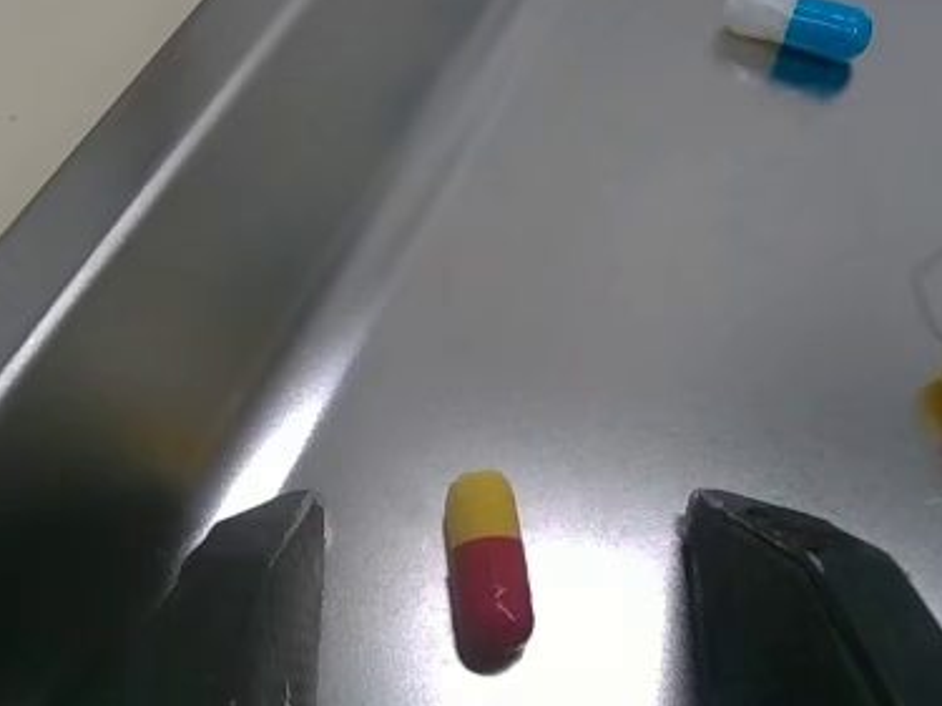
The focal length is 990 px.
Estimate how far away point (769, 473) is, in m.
0.11
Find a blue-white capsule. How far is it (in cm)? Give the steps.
Position in the image: (820, 26)
Edge pixels: (726, 0), (868, 41)
Span in pixels = √((868 − 726)² + (41 − 0)²) = 148 px
Physical span ≈ 2.0 cm
Depth = focal length × physical span ÷ span in pixels = 990 × 2.0 ÷ 148 = 13.4 cm
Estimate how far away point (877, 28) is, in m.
0.14
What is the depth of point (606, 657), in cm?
9.7
